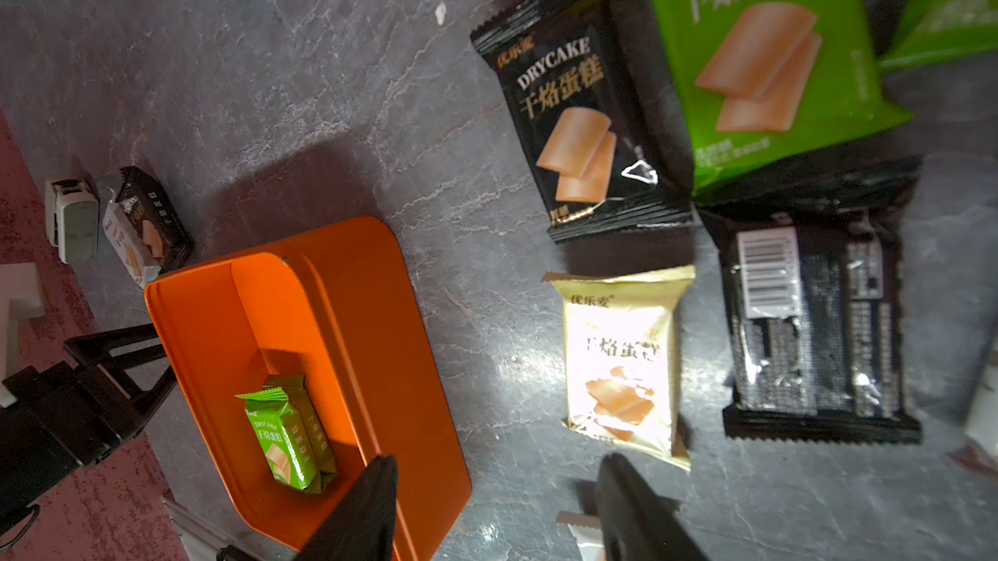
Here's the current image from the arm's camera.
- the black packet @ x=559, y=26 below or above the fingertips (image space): above
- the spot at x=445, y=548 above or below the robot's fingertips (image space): below
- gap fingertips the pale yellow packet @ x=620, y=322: 3.1 inches
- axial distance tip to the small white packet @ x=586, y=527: 2.0 inches
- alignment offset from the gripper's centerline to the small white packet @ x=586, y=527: 1.7 inches to the right; 4.1 inches down
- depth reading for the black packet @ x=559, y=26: 5.1 inches
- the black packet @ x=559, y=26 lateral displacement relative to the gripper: 0.8 inches to the right
